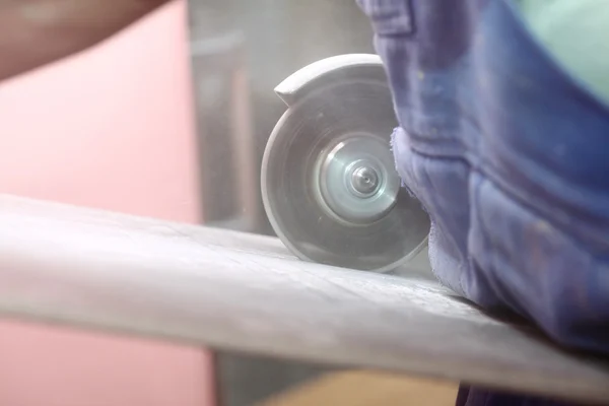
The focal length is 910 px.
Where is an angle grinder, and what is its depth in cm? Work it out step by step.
Location: (340, 170)
Edges: (320, 62), (358, 269)
Apparent size = √((358 − 320)² + (269 − 62)²) = 210 px
Actual size ≈ 13.3 cm
Depth = focal length × actual size / apparent size = 910 × 13.3 / 210 = 57.6 cm
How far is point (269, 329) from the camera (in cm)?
31.6
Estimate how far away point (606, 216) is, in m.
0.33
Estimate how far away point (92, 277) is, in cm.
31.2
